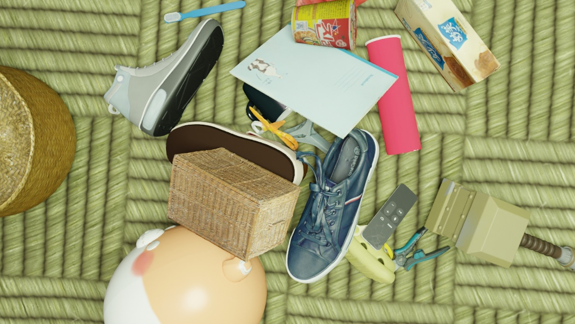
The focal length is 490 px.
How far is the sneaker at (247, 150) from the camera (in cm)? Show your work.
Edges: (166, 143), (306, 169)
Actual span across the view ≈ 27.4 cm
Span in pixels = sqrt((306 - 166)^2 + (169 - 143)^2) = 142 px
Distance from the camera = focal length * actual span / span in pixels = 490 * 27.4 / 142 = 94.5 cm
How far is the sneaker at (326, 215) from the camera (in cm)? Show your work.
Edges: (336, 137), (321, 277)
Actual span across the view ≈ 24.3 cm
Span in pixels = sqrt((336 - 321)^2 + (277 - 137)^2) = 141 px
Distance from the camera = focal length * actual span / span in pixels = 490 * 24.3 / 141 = 84.4 cm
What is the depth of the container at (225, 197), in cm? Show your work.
Edges: (171, 171), (288, 230)
Actual span across the view ≈ 21.7 cm
Span in pixels = sqrt((288 - 171)^2 + (230 - 171)^2) = 131 px
Distance from the camera = focal length * actual span / span in pixels = 490 * 21.7 / 131 = 81.2 cm
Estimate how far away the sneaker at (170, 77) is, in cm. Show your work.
Edges: (212, 18), (142, 130)
Actual span across the view ≈ 25.7 cm
Span in pixels = sqrt((212 - 142)^2 + (130 - 18)^2) = 132 px
Distance from the camera = focal length * actual span / span in pixels = 490 * 25.7 / 132 = 95.4 cm
